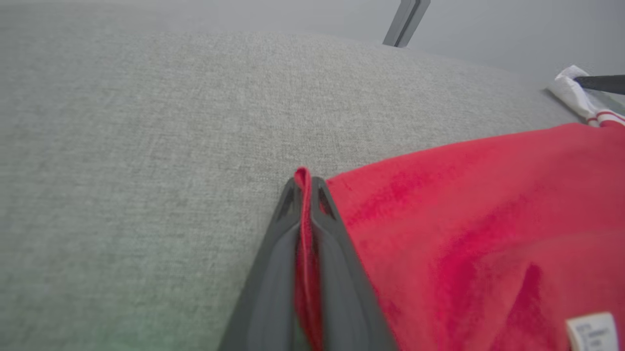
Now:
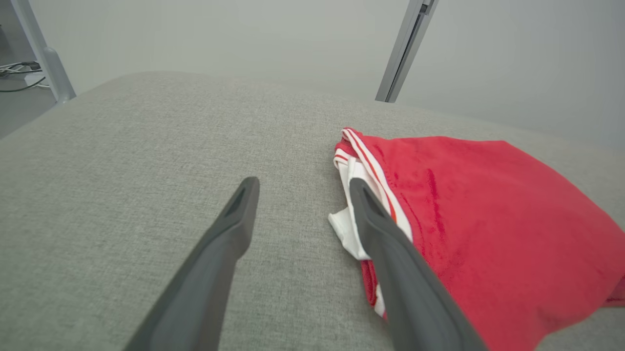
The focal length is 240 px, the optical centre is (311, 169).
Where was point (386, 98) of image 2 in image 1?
[398, 39]
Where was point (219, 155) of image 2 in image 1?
[168, 279]
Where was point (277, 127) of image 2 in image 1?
[299, 145]
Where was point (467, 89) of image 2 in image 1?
[500, 30]
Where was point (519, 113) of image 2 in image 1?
[548, 63]
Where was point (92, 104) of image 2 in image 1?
out of view
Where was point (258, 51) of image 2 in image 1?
out of view
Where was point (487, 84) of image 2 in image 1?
[524, 25]
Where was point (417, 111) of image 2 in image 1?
[493, 77]
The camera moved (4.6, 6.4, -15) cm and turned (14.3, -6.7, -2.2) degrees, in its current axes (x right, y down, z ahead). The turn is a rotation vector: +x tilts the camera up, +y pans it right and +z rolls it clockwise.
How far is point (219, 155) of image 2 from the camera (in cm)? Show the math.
In image 1: (168, 279)
Lens distortion: small
Without the rotation = (168, 279) rotated by (-14.3, 6.7, 2.2) degrees = (180, 346)
Parallax in y = 346 − 155 = 191 px
Pixels from centre = 346 − 169 = 177 px
Depth = (focal length × move down − pixels from centre × move ahead) / parallax = (240 × 6.4 − 177 × (-15)) / 191 = (1536 − (-2655)) / 191 = 4191 / 191 = 21.9 cm
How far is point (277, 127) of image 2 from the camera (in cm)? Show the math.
In image 1: (299, 145)
Lens distortion: small
Without the rotation = (299, 145) rotated by (-14.3, 6.7, 2.2) degrees = (327, 205)
Parallax in y = 205 − 127 = 78 px
Pixels from centre = 205 − 169 = 36 px
Depth = (focal length × move down − pixels from centre × move ahead) / parallax = (240 × 6.4 − 36 × (-15)) / 78 = (1536 − (-540)) / 78 = 2076 / 78 = 26.6 cm
